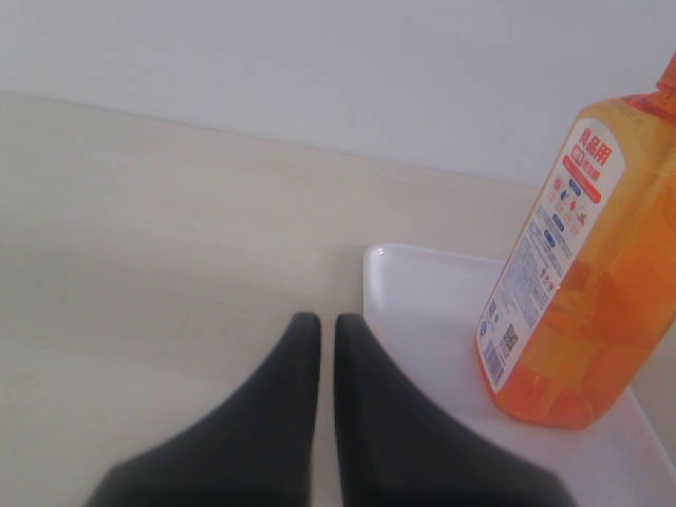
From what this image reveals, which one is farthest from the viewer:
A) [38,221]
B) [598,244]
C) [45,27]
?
[45,27]

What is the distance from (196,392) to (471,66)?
48.0 cm

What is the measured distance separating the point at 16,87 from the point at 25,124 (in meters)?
0.093

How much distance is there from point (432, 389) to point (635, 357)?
4.95 inches

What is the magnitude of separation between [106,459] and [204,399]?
6.2cm

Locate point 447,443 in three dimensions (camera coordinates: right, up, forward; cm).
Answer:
(1.5, -2.9, 7.2)

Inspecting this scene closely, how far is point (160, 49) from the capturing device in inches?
24.27

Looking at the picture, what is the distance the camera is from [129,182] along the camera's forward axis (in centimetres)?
52.3

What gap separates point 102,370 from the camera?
327 mm

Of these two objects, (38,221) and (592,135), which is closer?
(592,135)

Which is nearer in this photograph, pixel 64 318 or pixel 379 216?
pixel 64 318

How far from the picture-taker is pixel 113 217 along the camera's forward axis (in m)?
0.468

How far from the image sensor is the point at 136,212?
481mm

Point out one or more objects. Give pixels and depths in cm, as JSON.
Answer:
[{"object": "orange soap bottle", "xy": [592, 274], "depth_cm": 28.4}, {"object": "bare tan table", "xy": [160, 244], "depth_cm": 44.7}, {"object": "white tray", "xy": [423, 300], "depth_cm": 44.3}]

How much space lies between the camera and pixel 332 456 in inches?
11.85

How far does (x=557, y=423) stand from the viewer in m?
0.343

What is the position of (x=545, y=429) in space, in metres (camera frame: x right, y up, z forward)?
(0.139, -0.132, 0.347)

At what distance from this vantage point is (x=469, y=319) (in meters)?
0.432
